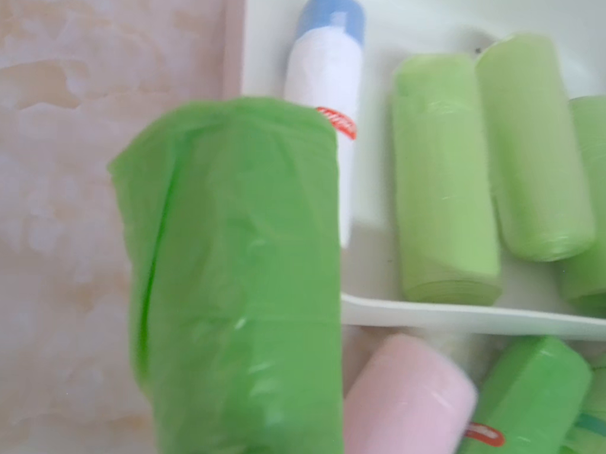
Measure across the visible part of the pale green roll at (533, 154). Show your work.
Physical size ≈ 15.0 cm
Edge pixels: (511, 37), (554, 260)
Size in pixels = sqrt((554 - 511)^2 + (260 - 37)^2) = 227 px
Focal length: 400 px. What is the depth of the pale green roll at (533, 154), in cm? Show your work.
Depth = focal length * physical size / size in pixels = 400 * 15.0 / 227 = 26.4 cm
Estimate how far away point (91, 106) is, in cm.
21.6
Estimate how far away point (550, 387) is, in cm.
20.5
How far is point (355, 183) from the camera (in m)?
0.251
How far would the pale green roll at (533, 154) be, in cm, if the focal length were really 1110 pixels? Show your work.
Depth = focal length * physical size / size in pixels = 1110 * 15.0 / 227 = 73.3 cm
